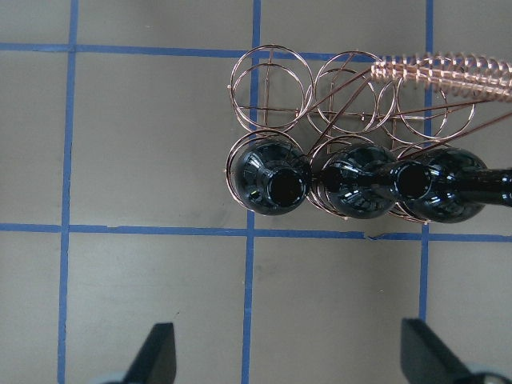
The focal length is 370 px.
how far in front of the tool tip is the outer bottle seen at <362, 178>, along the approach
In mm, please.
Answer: approximately 165 millimetres
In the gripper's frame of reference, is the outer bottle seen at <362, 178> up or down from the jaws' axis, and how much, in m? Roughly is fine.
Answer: 0.05 metres up
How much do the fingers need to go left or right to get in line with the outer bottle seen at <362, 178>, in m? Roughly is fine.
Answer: 0.08 metres to the right
